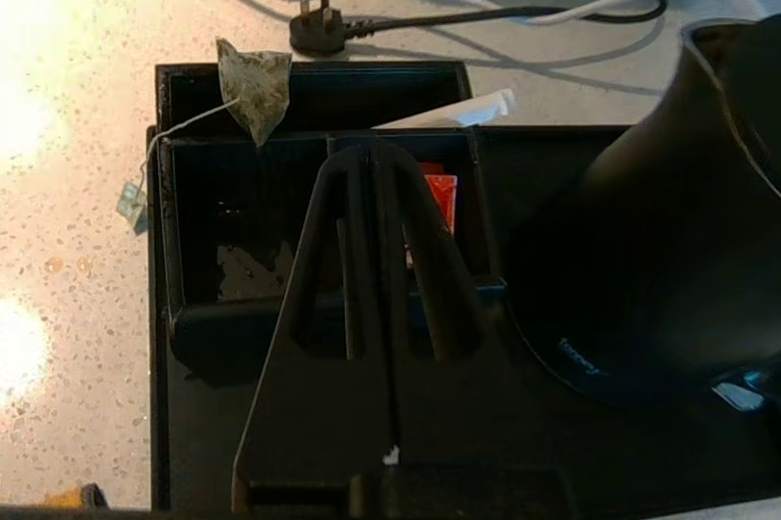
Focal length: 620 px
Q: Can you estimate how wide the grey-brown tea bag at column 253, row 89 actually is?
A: approx. 0.030 m
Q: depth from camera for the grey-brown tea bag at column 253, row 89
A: approx. 0.272 m
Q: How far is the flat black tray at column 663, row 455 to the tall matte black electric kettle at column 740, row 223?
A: approx. 0.181 m
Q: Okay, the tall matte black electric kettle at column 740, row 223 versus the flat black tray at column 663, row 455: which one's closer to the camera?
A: the tall matte black electric kettle
